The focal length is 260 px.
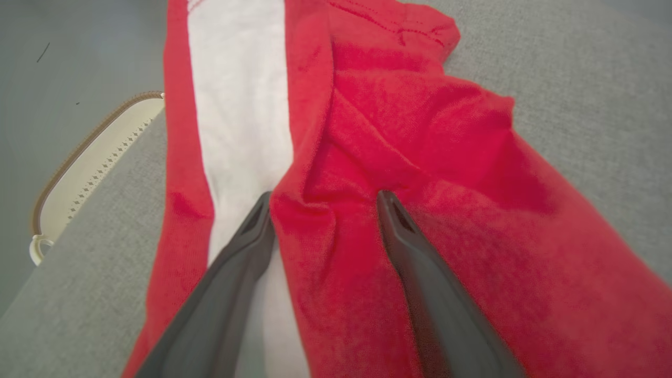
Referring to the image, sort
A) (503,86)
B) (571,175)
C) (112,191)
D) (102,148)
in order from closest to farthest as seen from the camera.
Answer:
(571,175) < (503,86) < (112,191) < (102,148)

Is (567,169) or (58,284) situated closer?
(567,169)

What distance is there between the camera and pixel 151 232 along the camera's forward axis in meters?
0.122

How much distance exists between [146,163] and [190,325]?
122 mm

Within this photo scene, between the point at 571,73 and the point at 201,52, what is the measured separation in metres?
0.203

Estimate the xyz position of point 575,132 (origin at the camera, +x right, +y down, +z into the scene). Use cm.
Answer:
(10.0, -2.1, 10.2)

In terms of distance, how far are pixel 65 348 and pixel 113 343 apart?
30 mm

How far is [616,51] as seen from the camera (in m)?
0.119

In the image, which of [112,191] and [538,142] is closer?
[538,142]

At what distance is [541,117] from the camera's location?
0.108 m

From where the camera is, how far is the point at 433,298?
63 mm

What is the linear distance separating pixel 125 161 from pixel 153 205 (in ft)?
0.146

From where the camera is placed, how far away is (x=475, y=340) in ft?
0.177

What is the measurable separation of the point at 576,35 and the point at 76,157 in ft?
1.861

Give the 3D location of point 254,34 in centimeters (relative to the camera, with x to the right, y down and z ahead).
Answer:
(-4.7, -8.7, 14.7)

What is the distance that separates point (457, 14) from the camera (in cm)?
14.7

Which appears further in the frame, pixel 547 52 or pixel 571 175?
pixel 547 52

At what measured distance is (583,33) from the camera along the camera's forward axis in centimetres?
12.7

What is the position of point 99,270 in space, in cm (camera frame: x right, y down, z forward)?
(-11.5, 4.2, 12.0)

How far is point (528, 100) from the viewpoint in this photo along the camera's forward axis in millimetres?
112

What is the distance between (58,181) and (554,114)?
55.8cm

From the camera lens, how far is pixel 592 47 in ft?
0.398

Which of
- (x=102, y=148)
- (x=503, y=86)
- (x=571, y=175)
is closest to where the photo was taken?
(x=571, y=175)
